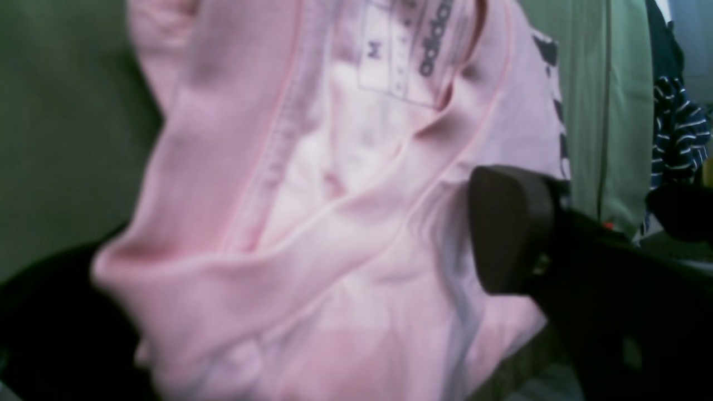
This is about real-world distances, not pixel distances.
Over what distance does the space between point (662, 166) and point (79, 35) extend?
73.2 centimetres

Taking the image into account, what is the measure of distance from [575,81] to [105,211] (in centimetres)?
37.5

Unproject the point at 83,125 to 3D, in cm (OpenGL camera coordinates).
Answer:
(-7.9, 2.2, -8.4)

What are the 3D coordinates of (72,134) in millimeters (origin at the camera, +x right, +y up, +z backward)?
(-80, 19, -83)

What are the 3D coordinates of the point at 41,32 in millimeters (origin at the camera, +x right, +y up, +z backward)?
(-83, 44, -76)

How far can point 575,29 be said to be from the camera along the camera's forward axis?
0.968 ft

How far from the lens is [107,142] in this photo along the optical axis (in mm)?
88

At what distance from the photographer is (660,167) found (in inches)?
19.91

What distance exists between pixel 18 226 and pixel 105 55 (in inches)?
2.04

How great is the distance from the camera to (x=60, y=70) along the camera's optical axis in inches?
3.16

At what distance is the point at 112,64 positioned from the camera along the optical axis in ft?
0.28

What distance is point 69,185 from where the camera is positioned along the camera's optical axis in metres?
0.08

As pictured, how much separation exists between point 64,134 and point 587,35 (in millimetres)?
424

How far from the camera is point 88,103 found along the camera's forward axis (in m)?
0.09

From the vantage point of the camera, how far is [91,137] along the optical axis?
0.09 m

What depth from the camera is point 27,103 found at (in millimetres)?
76

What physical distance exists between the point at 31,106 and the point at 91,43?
23 mm
